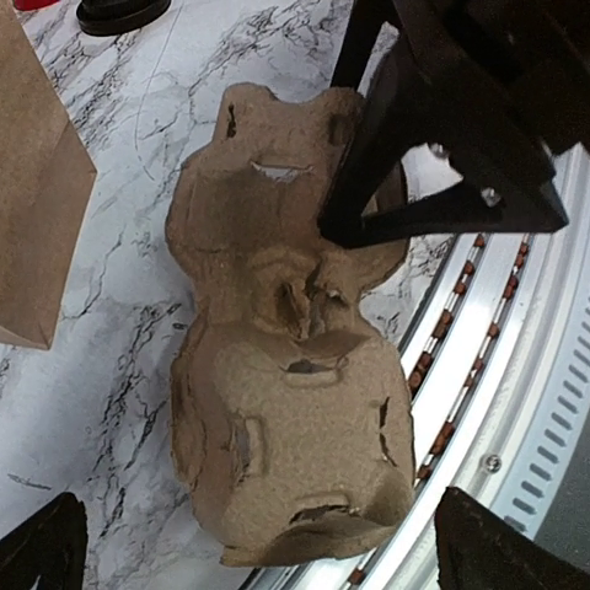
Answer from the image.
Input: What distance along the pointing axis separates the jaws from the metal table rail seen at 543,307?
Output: Around 5.0 in forward.
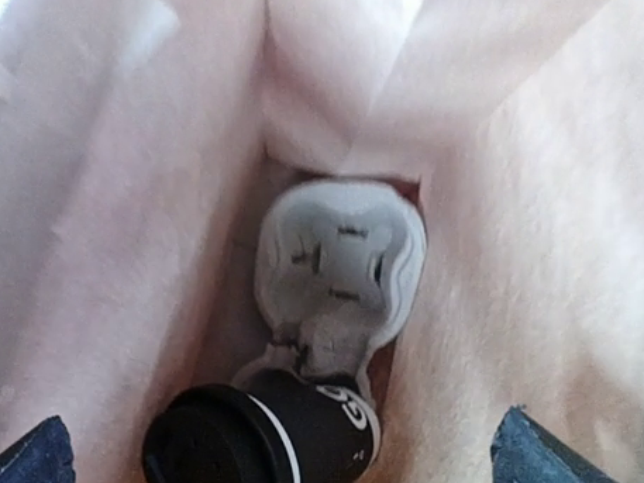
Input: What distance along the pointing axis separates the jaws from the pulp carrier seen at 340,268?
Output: Around 7.5 in forward.
